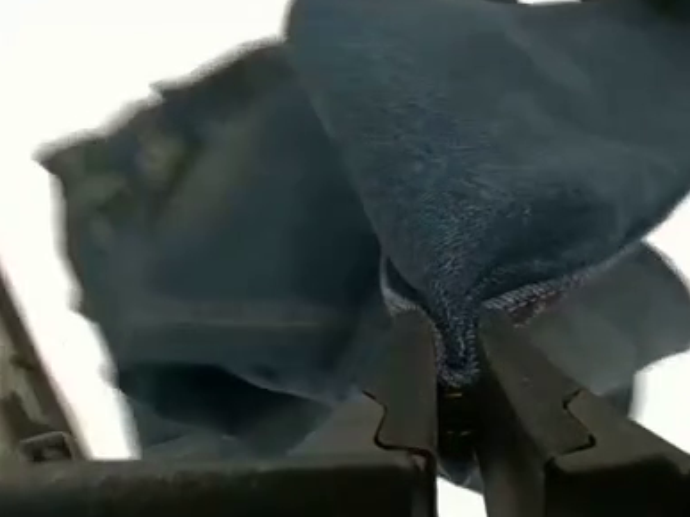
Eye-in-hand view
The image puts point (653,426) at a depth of 367 mm.
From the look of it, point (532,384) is 74 mm from the camera.
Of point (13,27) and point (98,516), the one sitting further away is point (13,27).
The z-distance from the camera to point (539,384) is 74 mm.
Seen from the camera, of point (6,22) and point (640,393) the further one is point (6,22).
